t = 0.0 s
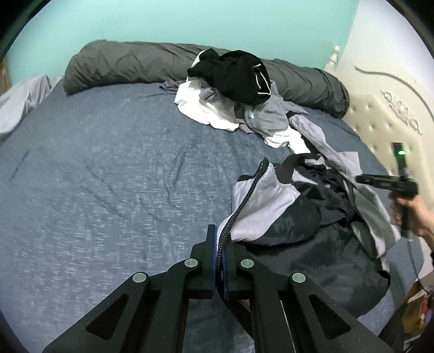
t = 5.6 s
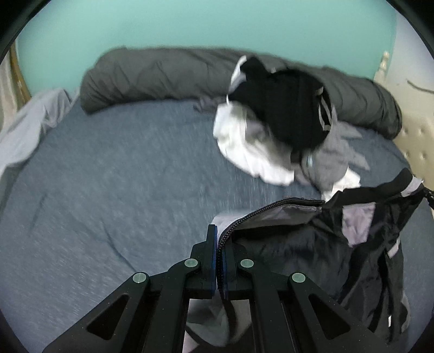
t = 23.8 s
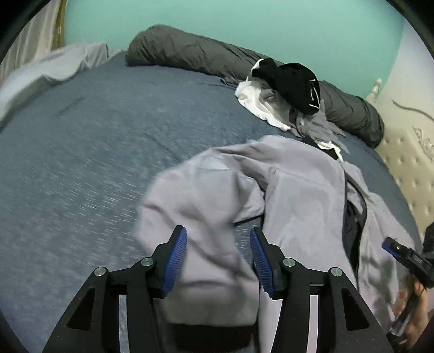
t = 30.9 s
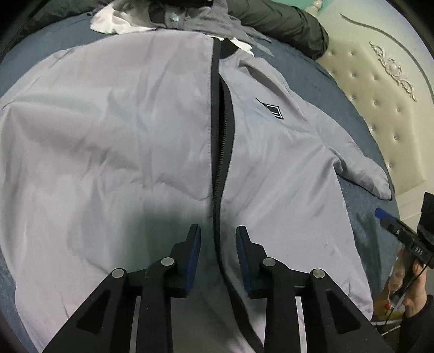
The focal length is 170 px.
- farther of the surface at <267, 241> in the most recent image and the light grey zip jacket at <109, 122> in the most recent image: The surface at <267, 241> in the most recent image.
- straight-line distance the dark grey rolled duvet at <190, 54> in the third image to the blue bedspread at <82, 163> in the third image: 73 cm.
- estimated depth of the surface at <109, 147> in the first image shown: 35 cm.
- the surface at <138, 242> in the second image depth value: 28 cm.
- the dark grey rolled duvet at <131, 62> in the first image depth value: 52 cm.
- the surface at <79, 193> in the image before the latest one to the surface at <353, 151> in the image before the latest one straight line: 108 cm.
